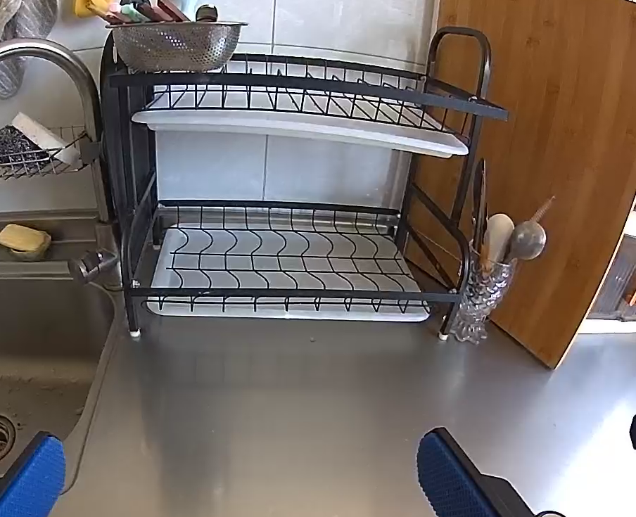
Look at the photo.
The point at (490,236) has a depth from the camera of 54.5 centimeters.
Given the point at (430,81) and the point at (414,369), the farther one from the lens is the point at (430,81).
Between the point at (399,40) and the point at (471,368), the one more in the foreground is the point at (471,368).
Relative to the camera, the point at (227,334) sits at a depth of 51.7 centimeters.
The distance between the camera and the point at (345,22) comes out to 58.6 centimeters.
